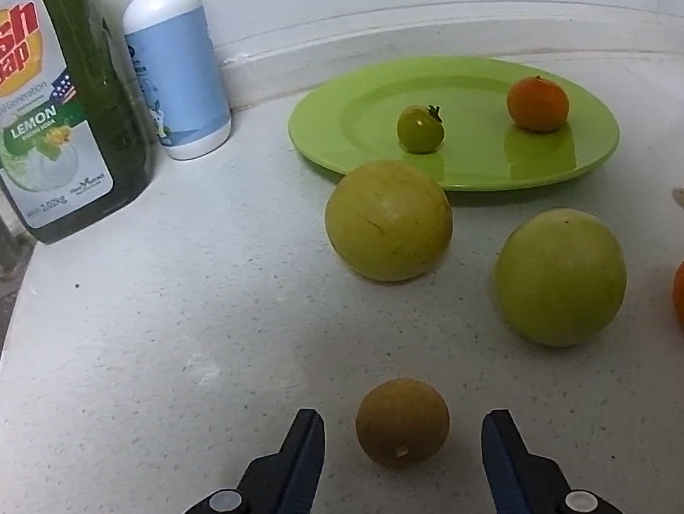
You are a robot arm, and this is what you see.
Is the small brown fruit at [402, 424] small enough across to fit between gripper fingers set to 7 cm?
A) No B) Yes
B
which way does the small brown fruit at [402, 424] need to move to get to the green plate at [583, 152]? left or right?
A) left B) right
B
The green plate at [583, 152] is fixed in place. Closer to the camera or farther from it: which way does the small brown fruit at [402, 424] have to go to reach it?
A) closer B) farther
B
